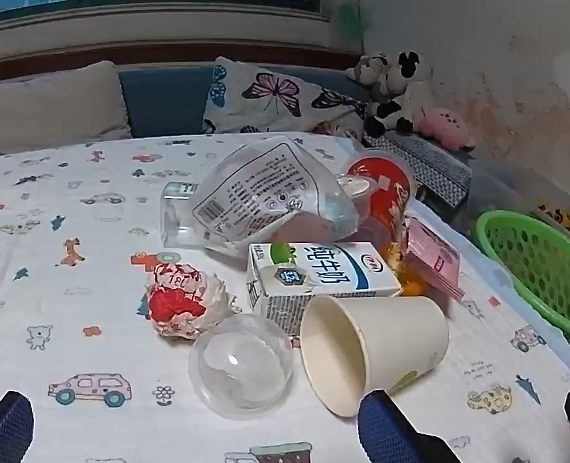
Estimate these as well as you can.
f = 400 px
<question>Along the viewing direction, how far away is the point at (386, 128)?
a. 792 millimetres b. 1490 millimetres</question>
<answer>b.</answer>
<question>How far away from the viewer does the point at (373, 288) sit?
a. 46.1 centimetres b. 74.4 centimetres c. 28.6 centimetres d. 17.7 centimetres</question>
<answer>c.</answer>
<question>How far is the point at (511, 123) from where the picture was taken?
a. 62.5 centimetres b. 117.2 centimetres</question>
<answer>b.</answer>
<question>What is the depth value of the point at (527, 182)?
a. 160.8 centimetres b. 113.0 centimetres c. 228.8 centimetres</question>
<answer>b.</answer>
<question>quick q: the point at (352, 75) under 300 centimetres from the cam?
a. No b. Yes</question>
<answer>b.</answer>
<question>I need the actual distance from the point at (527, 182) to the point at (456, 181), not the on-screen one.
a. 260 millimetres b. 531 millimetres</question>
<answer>a.</answer>
